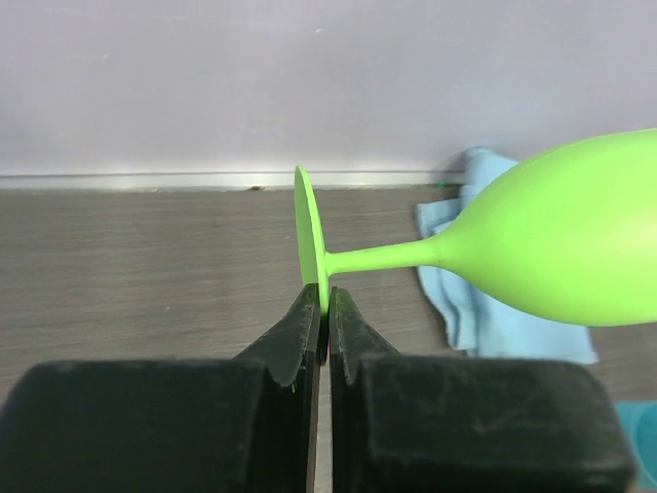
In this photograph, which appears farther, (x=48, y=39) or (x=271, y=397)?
(x=48, y=39)

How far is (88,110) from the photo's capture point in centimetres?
42.2

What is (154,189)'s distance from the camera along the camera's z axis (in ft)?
1.755

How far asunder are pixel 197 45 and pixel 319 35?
11.2 cm

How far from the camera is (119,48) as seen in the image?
0.356m

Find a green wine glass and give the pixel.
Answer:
(558, 247)

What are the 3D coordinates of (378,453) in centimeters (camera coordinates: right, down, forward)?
(0.4, 1.6, 3.2)

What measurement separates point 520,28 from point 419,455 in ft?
1.542

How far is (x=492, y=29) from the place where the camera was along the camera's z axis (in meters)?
0.391

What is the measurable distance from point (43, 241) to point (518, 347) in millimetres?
594

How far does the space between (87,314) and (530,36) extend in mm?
566

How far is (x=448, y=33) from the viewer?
1.276 feet

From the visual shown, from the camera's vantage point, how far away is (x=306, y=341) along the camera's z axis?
0.092 m

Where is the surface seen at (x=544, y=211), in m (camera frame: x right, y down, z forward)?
(0.075, -0.013, 0.139)

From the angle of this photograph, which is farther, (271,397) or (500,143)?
(500,143)

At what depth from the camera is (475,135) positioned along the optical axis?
22.43 inches

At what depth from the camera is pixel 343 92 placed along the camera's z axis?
450mm

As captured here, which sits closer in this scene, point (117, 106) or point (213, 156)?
point (117, 106)
